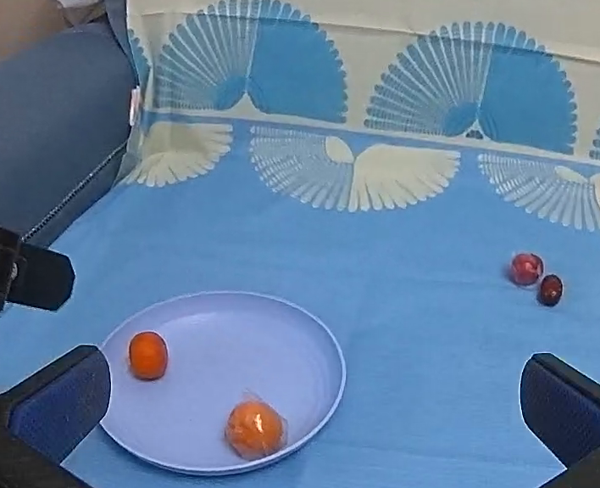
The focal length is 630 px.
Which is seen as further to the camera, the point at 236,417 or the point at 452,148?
the point at 452,148

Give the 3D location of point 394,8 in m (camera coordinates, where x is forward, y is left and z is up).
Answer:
(0.759, -0.119, 0.297)

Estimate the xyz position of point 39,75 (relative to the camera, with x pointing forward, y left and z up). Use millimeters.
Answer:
(719, 324, 204)

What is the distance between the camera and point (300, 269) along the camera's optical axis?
63.8cm

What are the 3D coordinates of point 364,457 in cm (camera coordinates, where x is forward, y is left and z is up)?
(43.5, -4.5, -15.2)

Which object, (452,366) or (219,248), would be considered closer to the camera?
(452,366)

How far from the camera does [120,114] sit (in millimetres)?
806

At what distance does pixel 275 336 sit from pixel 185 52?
45.9cm

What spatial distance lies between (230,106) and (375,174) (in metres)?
0.222

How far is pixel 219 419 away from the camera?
1.523 ft

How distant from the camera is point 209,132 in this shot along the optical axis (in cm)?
85.1

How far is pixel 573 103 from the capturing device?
75.3 cm

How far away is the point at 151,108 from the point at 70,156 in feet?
0.589

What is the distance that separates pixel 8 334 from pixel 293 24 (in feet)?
1.701

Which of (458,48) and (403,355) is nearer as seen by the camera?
(403,355)

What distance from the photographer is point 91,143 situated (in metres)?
0.746

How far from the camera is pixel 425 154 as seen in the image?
799 millimetres

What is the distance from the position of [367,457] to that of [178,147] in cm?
54.5

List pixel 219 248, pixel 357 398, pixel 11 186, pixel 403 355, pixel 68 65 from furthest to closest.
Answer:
pixel 68 65 → pixel 219 248 → pixel 11 186 → pixel 403 355 → pixel 357 398

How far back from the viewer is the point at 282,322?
54.4cm

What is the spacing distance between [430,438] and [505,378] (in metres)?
0.092

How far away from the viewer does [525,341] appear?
52.7cm

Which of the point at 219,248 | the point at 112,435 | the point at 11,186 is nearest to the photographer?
the point at 112,435
